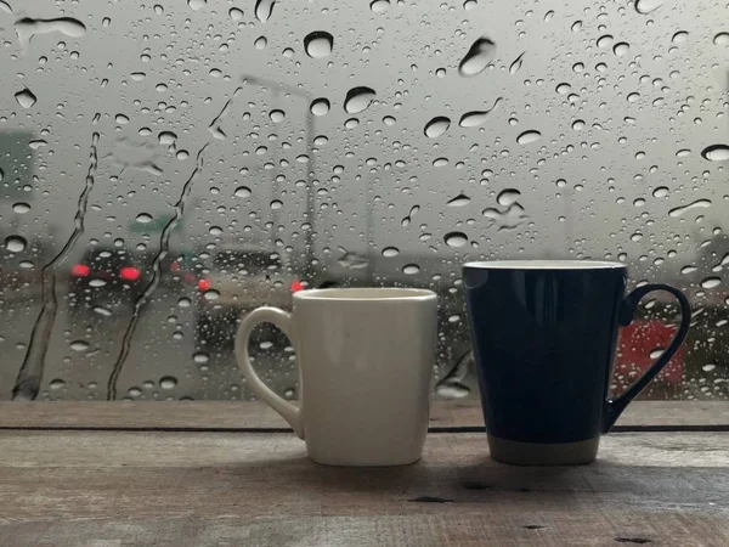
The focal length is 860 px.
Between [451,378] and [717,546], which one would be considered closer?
[717,546]

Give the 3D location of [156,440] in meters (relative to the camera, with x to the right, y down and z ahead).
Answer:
(-0.16, 0.13, 0.66)

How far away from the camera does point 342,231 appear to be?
3.05ft

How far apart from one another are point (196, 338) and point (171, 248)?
10 centimetres

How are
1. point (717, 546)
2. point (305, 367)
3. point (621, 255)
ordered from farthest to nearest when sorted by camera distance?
point (621, 255), point (305, 367), point (717, 546)

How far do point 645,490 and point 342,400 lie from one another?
20 cm

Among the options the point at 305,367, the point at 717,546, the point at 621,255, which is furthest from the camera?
the point at 621,255

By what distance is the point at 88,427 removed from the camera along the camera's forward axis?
70cm

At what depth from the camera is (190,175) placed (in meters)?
0.93

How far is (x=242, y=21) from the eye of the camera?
93 cm

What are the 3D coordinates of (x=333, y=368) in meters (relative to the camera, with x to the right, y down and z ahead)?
(-0.02, 0.06, 0.58)

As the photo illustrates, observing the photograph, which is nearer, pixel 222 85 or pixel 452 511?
pixel 452 511

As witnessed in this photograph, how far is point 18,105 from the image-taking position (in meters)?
0.94

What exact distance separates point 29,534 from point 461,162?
61 centimetres

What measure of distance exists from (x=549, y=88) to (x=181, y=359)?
1.62 feet

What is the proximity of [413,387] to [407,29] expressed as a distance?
0.48 m

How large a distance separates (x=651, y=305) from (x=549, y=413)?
40 cm

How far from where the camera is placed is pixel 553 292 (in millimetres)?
567

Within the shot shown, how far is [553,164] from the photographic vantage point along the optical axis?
93 centimetres

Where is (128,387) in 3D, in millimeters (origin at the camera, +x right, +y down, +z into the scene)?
(-257, 124, 937)

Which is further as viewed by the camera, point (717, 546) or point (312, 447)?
point (312, 447)

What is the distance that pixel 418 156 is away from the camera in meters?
0.93

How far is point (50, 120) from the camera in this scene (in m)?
0.94
